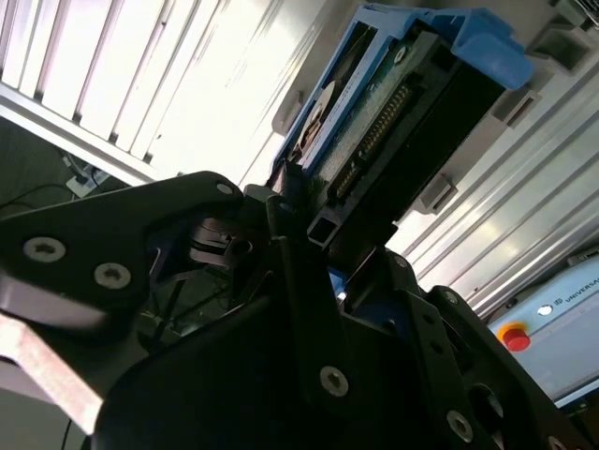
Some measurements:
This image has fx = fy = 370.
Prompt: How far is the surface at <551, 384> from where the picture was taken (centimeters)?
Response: approx. 54.0 centimeters

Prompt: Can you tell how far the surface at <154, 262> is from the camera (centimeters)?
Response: approx. 9.1 centimeters

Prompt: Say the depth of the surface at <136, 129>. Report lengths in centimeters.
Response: approx. 39.4 centimeters

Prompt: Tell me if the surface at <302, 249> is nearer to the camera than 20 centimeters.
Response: yes

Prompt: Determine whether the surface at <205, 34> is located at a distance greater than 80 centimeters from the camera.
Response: no

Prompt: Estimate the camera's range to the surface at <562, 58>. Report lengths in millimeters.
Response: approx. 309 millimeters

